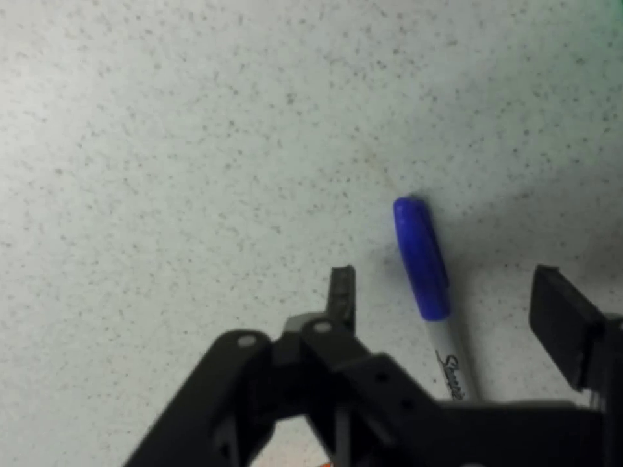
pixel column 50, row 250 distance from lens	221 mm.
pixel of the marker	column 422, row 259
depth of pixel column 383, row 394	90 mm.
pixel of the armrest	No armrest visible.
